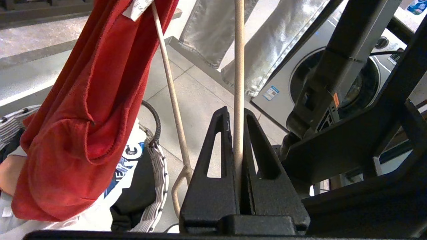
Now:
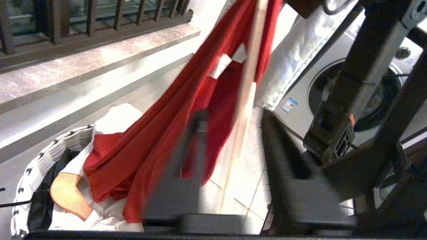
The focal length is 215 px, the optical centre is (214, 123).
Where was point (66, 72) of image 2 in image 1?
[23, 44]
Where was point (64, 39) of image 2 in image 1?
[20, 5]
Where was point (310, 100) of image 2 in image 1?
[291, 88]
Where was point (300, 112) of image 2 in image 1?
[281, 100]
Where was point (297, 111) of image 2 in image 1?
[279, 99]
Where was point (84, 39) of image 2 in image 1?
[45, 8]
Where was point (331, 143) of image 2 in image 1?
[312, 123]
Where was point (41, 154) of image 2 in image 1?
out of view
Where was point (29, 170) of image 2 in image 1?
out of view
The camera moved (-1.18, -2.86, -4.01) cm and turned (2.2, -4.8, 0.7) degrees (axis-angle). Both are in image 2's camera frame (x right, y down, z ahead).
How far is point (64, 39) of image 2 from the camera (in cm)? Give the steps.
In image 1: (20, 5)
Lens distortion: small
With the camera's turn undone = (20, 5) rotated by (-2.2, 4.8, -0.7) degrees = (52, 25)
Parallax in y = 25 - 39 = -14 px
Pixels from centre = 25 - 123 = -98 px
Depth = (focal length * move down - pixels from centre * move ahead) / parallax = (215 * (-2.86) - (-98) * (-4.01)) / (-14) = (-614.9 - 392.98) / (-14) = -1007.88 / (-14) = 72.0 cm
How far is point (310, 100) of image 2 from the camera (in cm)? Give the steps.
In image 1: (291, 88)
Lens distortion: small
With the camera's turn undone = (291, 88) rotated by (-2.2, 4.8, -0.7) degrees = (311, 94)
Parallax in y = 94 - 100 = -6 px, too small to triangulate
Depth ≈ 145.8 cm
